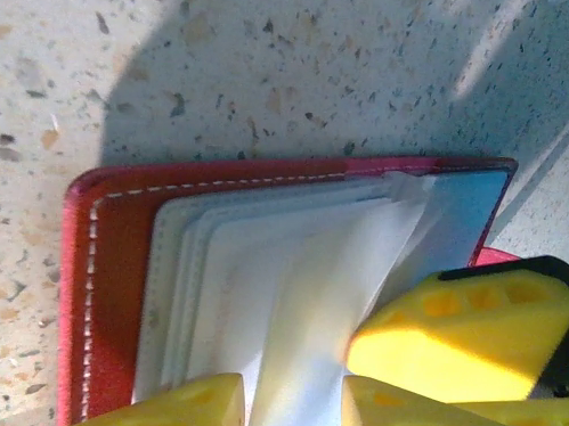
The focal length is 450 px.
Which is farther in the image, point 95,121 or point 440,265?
point 440,265

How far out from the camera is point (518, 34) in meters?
0.13

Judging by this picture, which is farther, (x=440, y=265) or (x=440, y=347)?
(x=440, y=265)

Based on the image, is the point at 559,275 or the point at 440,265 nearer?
the point at 559,275

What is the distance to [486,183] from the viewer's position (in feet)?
0.48

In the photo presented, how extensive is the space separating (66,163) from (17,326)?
0.03 meters

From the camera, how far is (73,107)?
0.06 m

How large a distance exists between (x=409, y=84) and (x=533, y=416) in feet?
0.26

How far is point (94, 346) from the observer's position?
2.68 inches

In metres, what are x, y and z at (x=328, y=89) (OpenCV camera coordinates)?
(0.009, -0.025, 0.090)

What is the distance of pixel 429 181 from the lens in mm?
120

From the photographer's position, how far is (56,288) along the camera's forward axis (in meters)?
0.07

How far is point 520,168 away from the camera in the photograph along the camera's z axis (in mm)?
189

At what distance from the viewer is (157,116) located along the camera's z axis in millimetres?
68

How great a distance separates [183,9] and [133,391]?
63 mm

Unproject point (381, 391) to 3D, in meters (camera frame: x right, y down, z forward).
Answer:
(0.018, 0.032, 0.078)

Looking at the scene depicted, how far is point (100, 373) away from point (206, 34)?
5.6cm

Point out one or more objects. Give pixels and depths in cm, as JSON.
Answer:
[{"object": "open card holder", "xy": [110, 281], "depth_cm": 6.5}]
